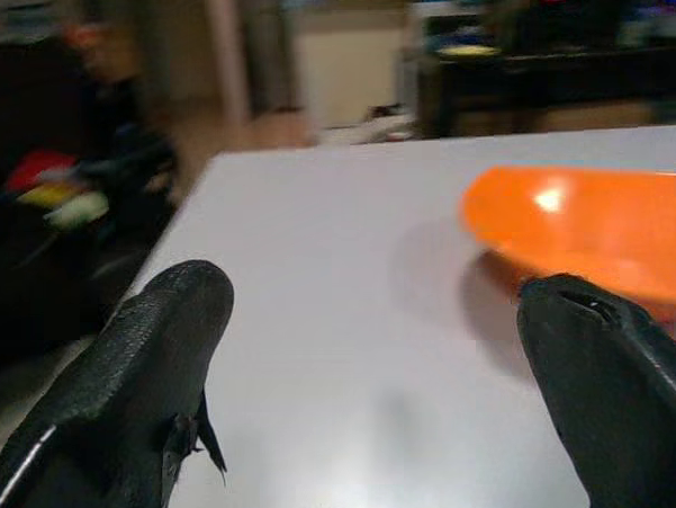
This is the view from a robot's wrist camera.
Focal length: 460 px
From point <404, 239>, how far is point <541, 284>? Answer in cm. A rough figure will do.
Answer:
28 centimeters
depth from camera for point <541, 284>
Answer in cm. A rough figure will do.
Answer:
9 centimeters
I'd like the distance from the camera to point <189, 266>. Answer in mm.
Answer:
92 millimeters
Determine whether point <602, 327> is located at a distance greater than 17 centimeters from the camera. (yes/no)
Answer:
no
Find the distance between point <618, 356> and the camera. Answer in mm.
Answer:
69 millimeters
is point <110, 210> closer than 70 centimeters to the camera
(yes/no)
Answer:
no
